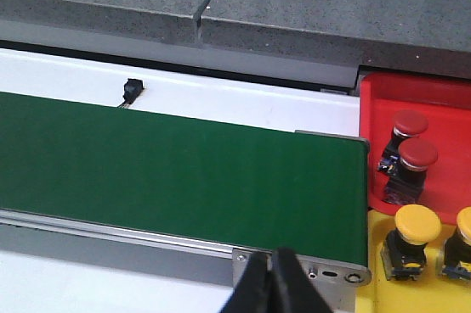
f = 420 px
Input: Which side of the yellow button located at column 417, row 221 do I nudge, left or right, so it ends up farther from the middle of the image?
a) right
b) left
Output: b
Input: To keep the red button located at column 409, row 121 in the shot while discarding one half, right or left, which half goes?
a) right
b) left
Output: b
